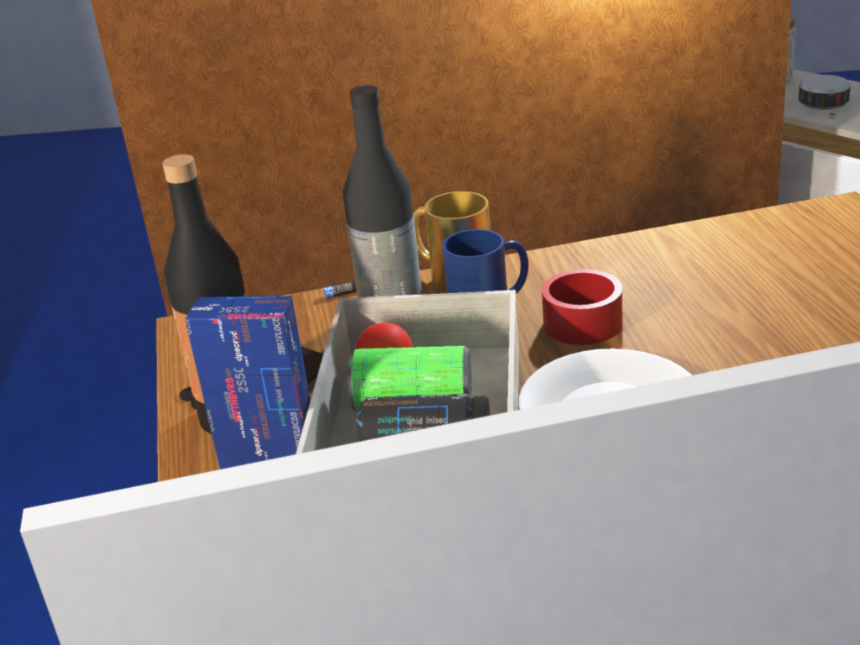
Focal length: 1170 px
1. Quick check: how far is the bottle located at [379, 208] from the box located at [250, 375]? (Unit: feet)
around 0.9 feet
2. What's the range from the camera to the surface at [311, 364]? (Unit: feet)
around 4.4 feet
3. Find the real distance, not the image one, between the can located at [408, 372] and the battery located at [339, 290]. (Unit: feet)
around 1.1 feet
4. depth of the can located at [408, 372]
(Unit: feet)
around 3.9 feet
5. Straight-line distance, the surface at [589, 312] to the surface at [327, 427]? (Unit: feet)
around 1.1 feet
